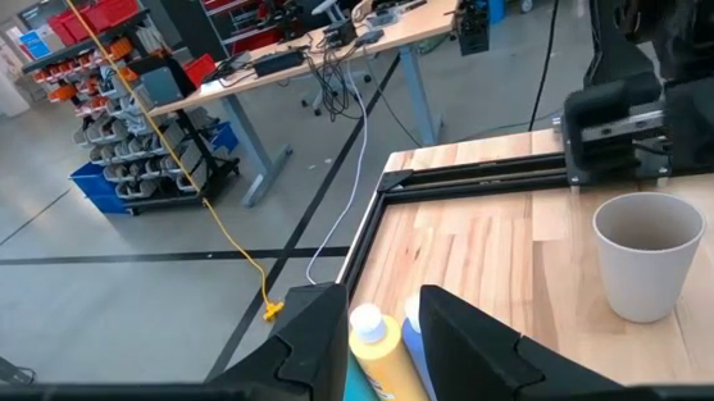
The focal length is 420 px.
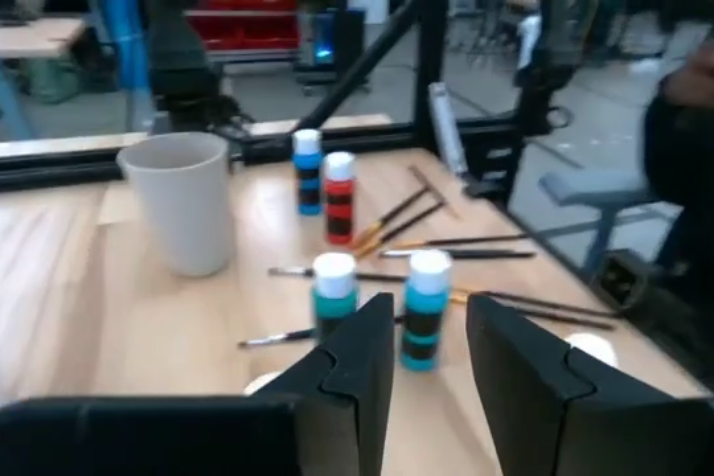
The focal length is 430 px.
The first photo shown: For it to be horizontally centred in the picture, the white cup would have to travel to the left.
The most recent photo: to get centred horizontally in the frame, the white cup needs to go right.
